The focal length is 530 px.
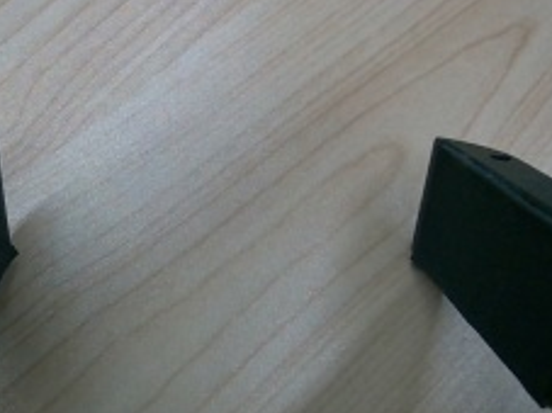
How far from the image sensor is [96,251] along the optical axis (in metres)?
0.101

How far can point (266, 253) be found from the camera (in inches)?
4.21

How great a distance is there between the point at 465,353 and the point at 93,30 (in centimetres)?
10.5

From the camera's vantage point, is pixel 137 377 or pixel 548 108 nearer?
pixel 137 377

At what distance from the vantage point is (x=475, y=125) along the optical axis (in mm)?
127

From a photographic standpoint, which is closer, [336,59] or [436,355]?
[436,355]

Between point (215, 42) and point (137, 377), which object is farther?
point (215, 42)

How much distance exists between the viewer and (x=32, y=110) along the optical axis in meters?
0.109

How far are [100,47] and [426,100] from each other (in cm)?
7.6

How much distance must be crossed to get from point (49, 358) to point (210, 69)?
71 mm

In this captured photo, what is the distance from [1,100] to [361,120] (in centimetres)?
8.0

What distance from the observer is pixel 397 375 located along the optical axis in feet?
0.339

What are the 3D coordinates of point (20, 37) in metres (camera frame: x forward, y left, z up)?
(0.114, 0.060, 0.040)

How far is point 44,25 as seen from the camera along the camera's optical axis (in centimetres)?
11.7

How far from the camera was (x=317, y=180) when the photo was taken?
11.5 cm

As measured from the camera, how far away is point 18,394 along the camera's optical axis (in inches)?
3.50

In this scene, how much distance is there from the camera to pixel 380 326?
10.6 cm

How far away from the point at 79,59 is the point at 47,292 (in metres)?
0.054

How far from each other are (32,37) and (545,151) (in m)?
0.119

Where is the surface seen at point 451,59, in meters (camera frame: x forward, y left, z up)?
(0.133, -0.040, 0.035)

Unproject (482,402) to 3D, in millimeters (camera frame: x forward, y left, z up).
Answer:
(105, -36, -35)
